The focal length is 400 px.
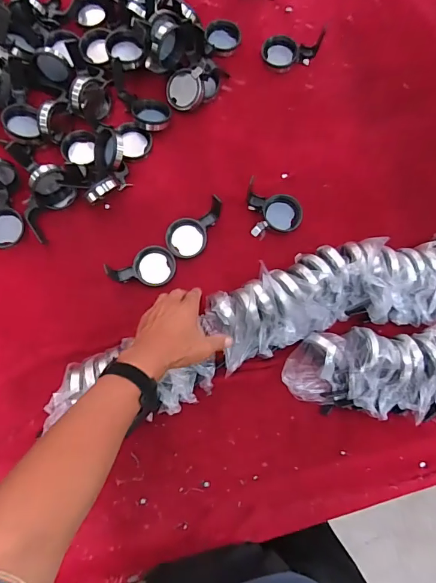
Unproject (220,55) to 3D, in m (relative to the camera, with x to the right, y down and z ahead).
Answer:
(0.006, -0.446, 0.768)

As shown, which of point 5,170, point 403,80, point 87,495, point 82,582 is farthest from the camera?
point 403,80

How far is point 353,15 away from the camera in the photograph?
0.793 meters

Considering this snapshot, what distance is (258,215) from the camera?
0.717 meters

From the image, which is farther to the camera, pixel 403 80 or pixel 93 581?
pixel 403 80

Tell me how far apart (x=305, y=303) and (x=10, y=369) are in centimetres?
48.6

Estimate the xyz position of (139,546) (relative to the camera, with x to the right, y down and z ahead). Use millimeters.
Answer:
(-121, 394, 615)

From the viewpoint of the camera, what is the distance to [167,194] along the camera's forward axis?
72.1 centimetres

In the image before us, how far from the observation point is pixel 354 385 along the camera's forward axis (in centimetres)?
62.7

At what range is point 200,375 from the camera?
0.643 m

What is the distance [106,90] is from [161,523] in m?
0.731

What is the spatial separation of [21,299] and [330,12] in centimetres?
79.2

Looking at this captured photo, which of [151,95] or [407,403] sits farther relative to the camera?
[151,95]

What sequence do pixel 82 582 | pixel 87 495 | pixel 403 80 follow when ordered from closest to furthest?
1. pixel 87 495
2. pixel 82 582
3. pixel 403 80

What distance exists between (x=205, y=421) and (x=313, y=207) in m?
0.417

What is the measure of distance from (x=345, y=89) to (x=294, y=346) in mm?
501

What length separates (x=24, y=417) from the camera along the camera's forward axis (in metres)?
0.638

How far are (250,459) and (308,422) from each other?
112 millimetres

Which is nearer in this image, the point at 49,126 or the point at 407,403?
the point at 407,403

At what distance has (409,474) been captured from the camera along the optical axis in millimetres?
644

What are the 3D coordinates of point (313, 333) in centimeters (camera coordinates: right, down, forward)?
(15.4, 6.7, 64.1)

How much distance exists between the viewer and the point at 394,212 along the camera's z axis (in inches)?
27.65

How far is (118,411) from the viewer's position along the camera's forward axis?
16.67 inches
